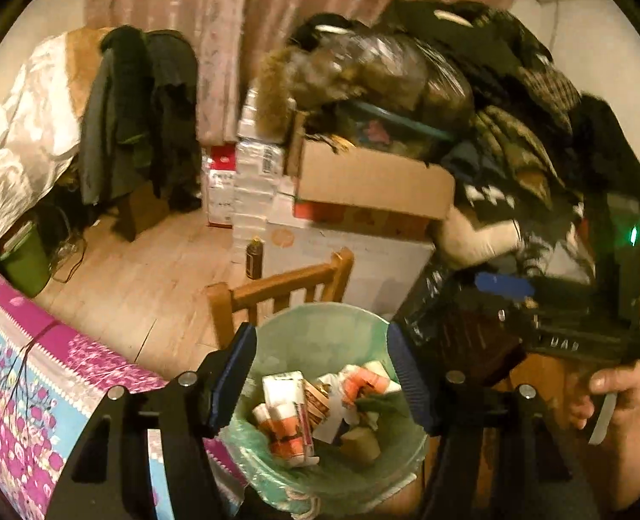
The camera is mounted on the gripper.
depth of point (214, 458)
I'd say 8.2 in.

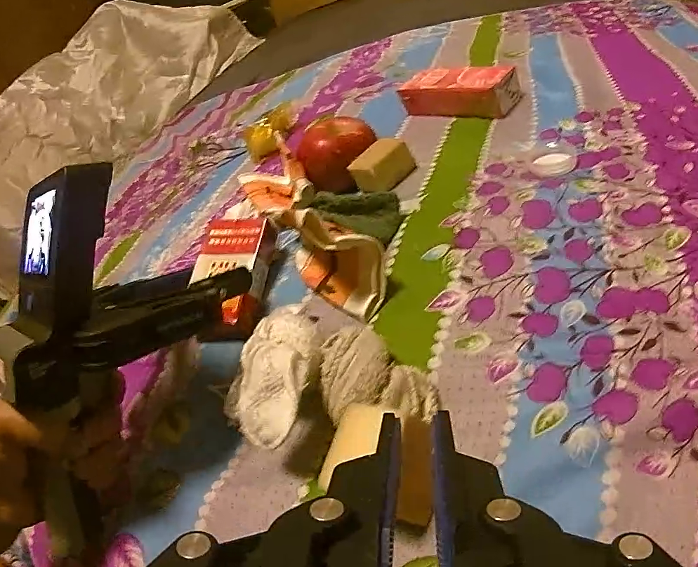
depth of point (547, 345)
I'd say 7.7 in.

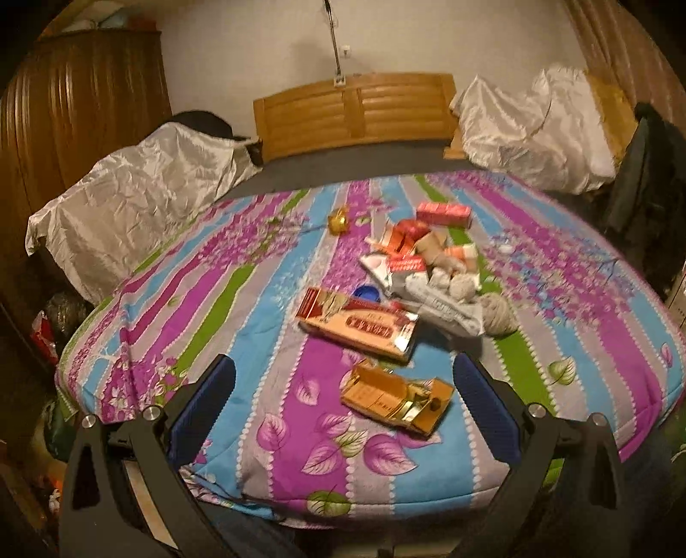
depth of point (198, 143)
I'd say 52.1 in.

